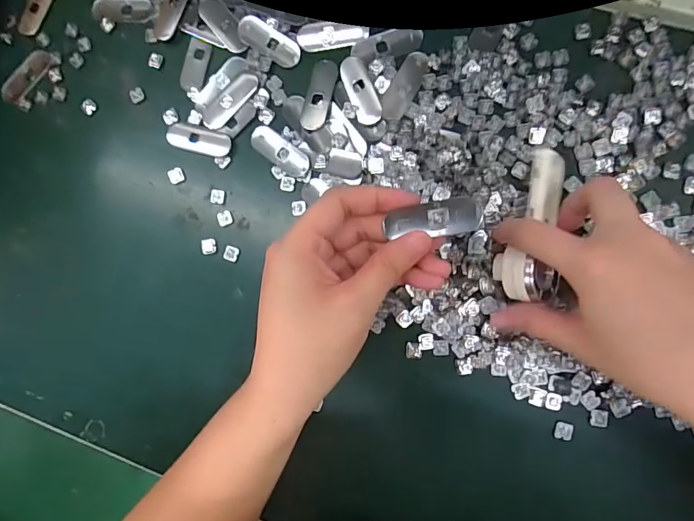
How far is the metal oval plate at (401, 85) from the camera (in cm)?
30.3
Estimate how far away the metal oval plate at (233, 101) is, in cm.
31.9
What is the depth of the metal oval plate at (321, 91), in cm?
30.9
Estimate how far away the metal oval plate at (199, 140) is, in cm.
32.2
